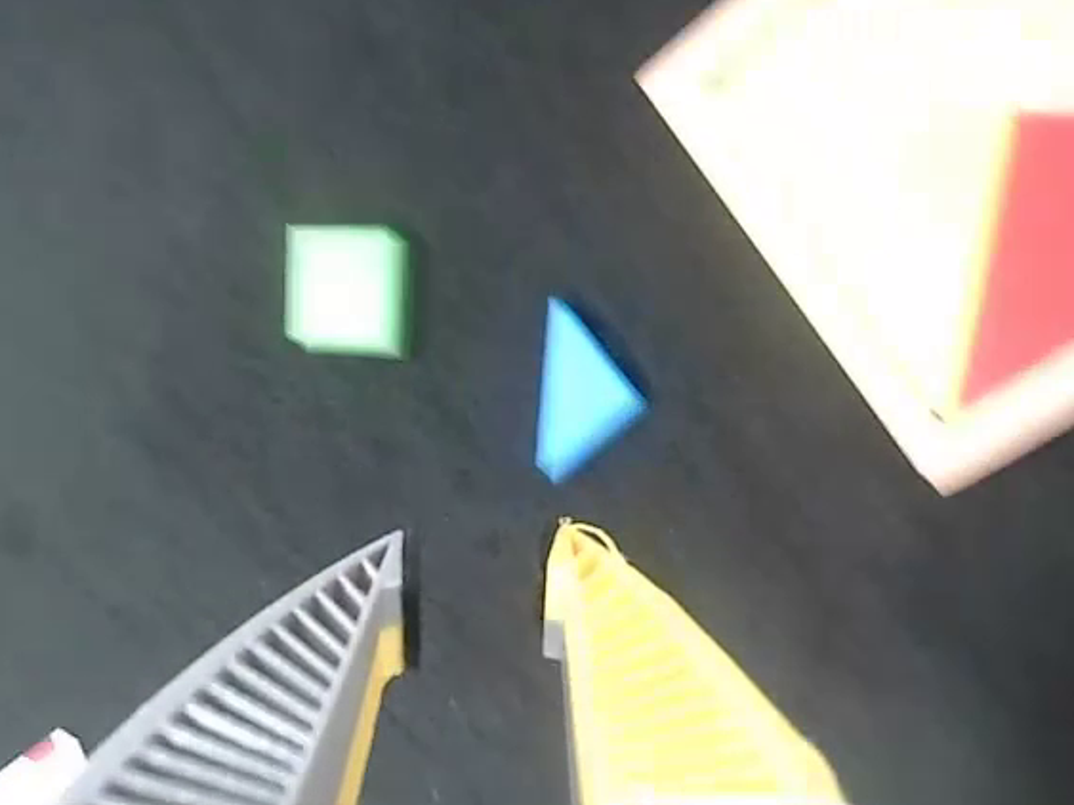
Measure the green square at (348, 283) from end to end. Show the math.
Physical size ~ 4.1 cm
Endpoints: (348, 226), (348, 353)
Size in pixels = 353 - 226 = 127 px
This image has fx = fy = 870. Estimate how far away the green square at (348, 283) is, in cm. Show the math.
Depth = focal length * physical size / size in pixels = 870 * 4.1 / 127 = 28.1 cm
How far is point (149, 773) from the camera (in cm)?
8.3
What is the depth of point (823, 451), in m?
0.221
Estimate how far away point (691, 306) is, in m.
0.235
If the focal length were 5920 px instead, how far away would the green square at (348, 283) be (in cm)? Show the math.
Depth = focal length * physical size / size in pixels = 5920 * 4.1 / 127 = 191.1 cm
